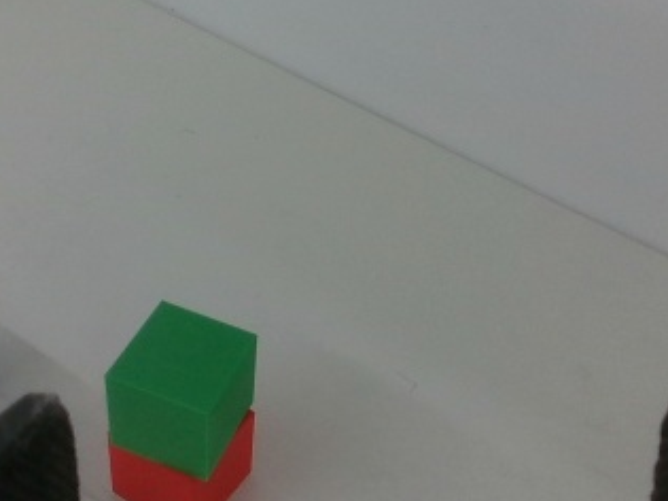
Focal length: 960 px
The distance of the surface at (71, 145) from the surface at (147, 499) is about 28.7 cm.
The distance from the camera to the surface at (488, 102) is 67.5 cm.
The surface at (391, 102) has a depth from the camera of 73.1 cm.
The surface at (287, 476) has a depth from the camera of 50.3 cm.
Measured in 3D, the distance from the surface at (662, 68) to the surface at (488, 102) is 12.9 cm.
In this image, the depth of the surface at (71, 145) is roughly 66.3 cm.
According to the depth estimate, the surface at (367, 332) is 57.6 cm from the camera.
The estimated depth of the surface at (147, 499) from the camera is 47.2 cm.
